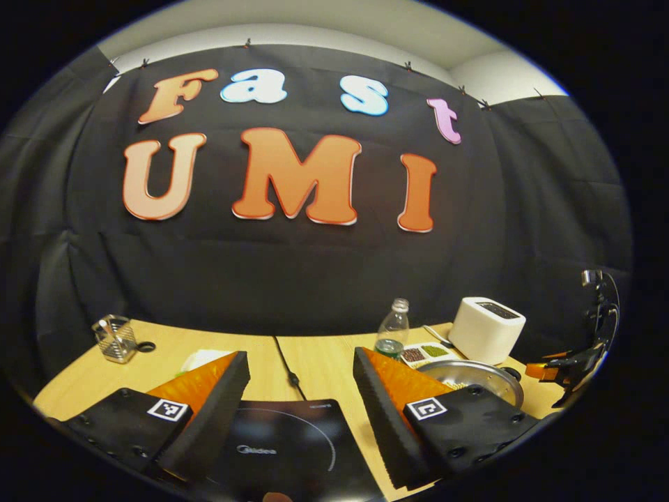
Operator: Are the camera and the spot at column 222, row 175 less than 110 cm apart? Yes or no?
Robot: Yes
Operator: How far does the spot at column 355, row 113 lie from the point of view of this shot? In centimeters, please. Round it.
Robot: ~58 cm
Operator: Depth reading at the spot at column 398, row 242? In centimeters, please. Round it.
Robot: ~70 cm
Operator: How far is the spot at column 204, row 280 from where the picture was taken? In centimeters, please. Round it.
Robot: ~57 cm
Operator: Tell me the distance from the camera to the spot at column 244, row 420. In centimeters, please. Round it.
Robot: ~24 cm
